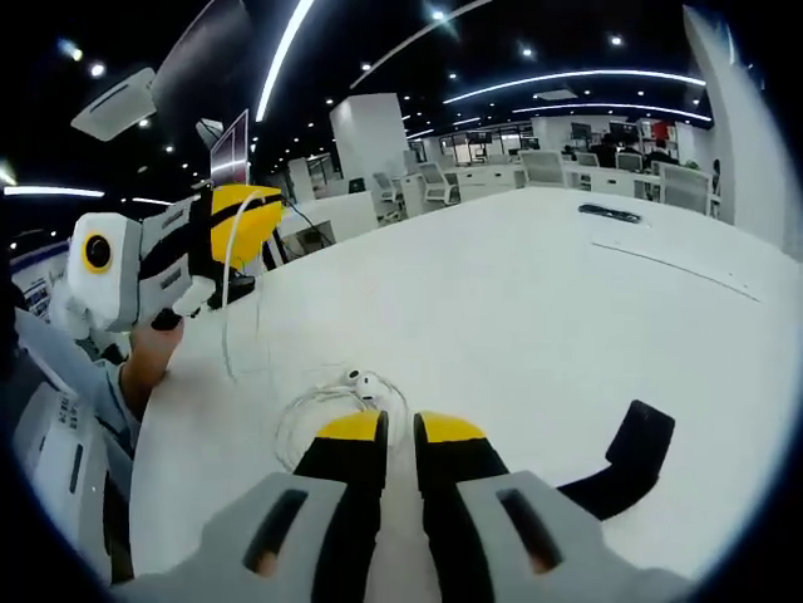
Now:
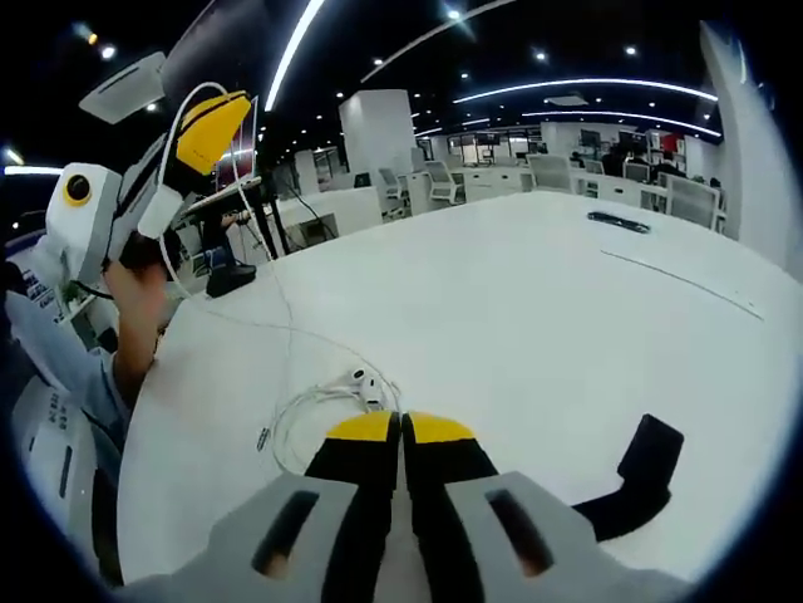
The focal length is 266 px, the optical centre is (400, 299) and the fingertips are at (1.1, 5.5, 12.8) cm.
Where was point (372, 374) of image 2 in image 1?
[366, 373]
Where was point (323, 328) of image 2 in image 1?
[322, 333]
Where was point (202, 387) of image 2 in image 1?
[210, 393]
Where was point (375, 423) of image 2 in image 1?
[364, 422]
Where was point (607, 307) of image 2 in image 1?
[597, 298]
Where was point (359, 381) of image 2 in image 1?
[354, 380]
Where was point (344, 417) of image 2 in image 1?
[335, 416]
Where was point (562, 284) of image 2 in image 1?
[551, 278]
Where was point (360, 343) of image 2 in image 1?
[359, 346]
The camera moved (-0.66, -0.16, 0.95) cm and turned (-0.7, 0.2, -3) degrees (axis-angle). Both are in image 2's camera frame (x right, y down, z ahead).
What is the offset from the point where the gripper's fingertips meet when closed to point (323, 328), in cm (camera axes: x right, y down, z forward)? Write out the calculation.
Same point in image 1: (322, 333)
Lens distortion: small
Corrected for the turn = (322, 333) rotated by (0.7, -0.2, 3) degrees = (320, 326)
Shift in x = 320 − 323 = -3 px, too small to triangulate
Depth by eye ≈ 23.3 cm
Right of the camera ≈ -7.0 cm
Down from the camera ≈ 2.6 cm
From the fingertips = (right, down, depth) − fingertips = (-7.0, 2.6, 23.3) − (1.1, 5.5, 12.8) = (-8.1, -2.9, 10.5) cm
Between the fingers? no
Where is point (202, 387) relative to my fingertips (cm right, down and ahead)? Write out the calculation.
Same point in image 1: (210, 393)
Lens distortion: too large to triangulate
Depth by eye ≈ 17.2 cm
Right of the camera ≈ -17.0 cm
Down from the camera ≈ 7.5 cm
From the fingertips = (right, down, depth) − fingertips = (-17.0, 7.5, 17.2) − (1.1, 5.5, 12.8) = (-18.1, 2.0, 4.4) cm
Between the fingers? no
